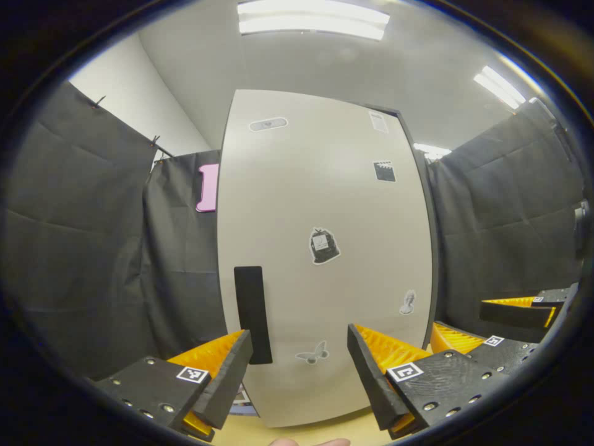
What's the distance from my viewpoint to the point at (184, 178)?
Answer:
0.94 metres from the camera.
camera to the point at (455, 215) distance pls
Answer:
Close to 0.75 metres.
Looking at this photo, would you say the point at (182, 123) is nearer to the camera than the point at (451, 142)? Write 1 for yes and 0 for no.
Answer:
1
Compare the depth of the point at (192, 111) and the point at (179, 95). Which is farther?
Answer:
The point at (192, 111) is farther.
I'm wondering how far the point at (192, 111) is from the point at (182, 123).
Answer:
That's roughly 0.26 metres.
How far is the point at (451, 142) away from the point at (179, 95)?
Answer:
The distance is about 3.20 metres.
Is the separation between the point at (226, 97) and the camera under 1.2 metres? Write 1 for yes and 0 for no.
Answer:
0
